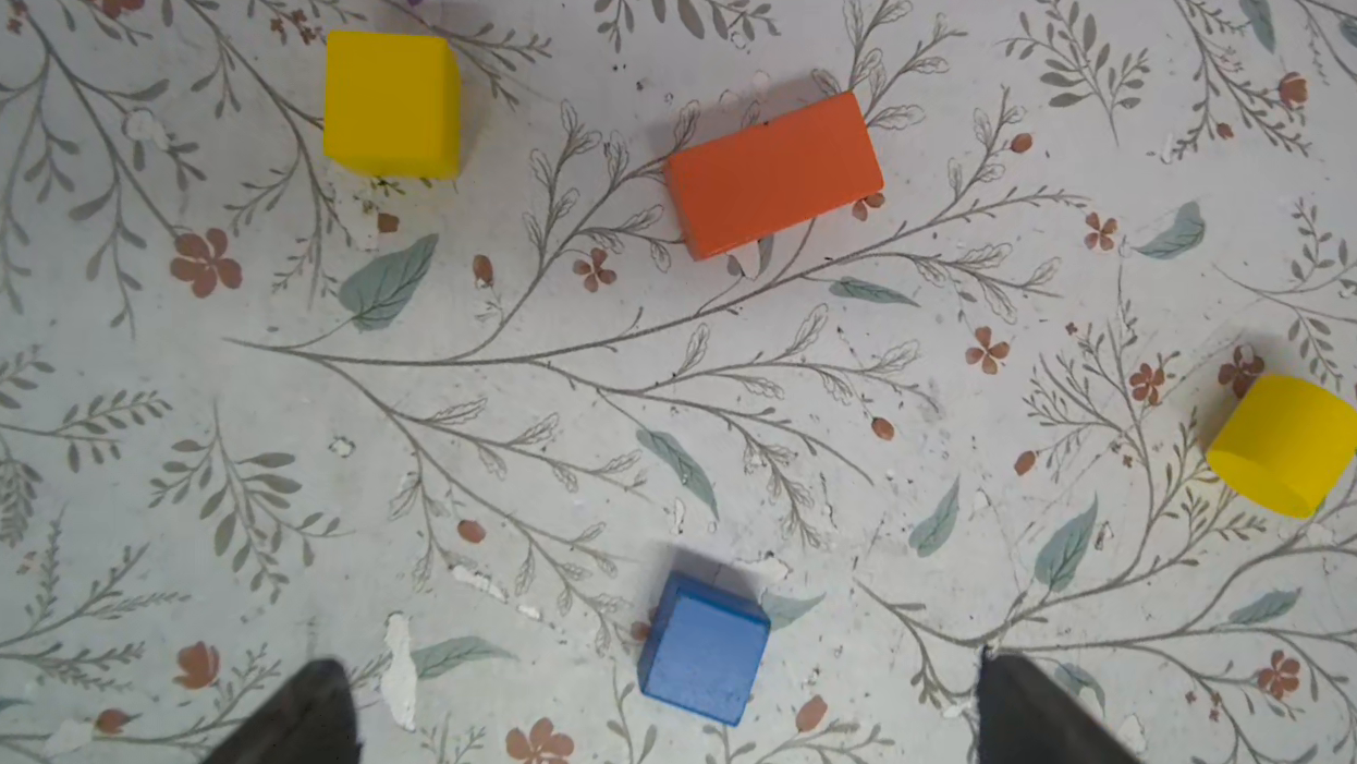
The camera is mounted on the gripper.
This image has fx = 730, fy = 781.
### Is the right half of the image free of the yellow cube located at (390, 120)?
yes

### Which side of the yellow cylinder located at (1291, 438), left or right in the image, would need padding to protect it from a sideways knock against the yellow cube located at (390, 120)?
left

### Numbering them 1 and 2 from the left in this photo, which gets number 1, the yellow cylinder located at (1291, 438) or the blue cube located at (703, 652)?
the blue cube

